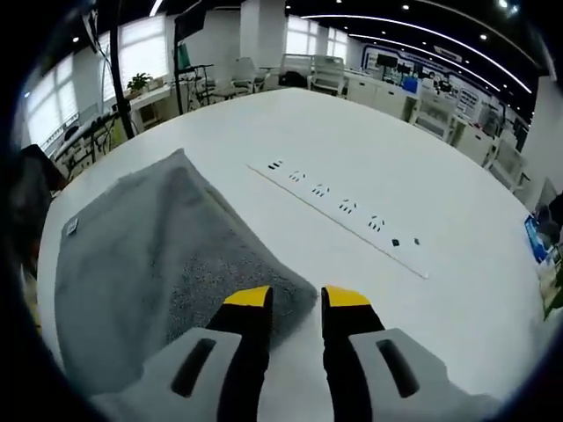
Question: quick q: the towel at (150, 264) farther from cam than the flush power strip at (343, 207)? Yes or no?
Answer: no

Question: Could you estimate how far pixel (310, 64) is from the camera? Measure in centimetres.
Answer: 204.5 centimetres

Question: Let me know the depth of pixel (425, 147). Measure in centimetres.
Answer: 42.7 centimetres

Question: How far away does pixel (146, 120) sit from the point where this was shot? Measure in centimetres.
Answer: 235.0 centimetres

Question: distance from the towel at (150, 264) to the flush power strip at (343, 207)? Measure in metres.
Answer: 0.250 metres

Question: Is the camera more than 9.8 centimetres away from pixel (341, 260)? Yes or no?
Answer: yes

